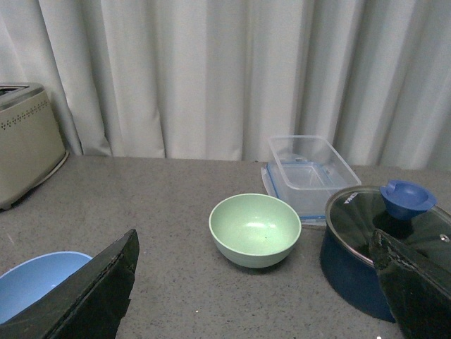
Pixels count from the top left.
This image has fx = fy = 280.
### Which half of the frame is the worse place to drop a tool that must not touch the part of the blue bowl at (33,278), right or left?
left

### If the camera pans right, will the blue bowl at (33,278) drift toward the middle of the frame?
no

